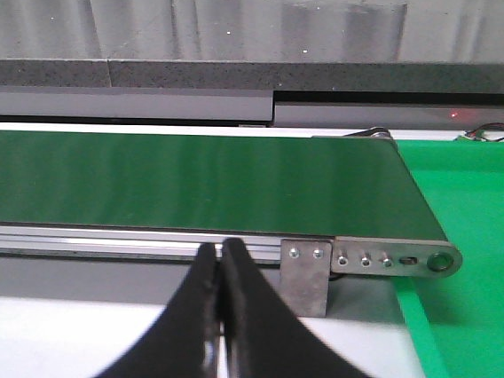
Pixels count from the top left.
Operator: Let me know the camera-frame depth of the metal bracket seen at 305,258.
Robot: 29.6 centimeters
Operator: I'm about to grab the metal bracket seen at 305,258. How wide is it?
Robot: 3.3 centimeters
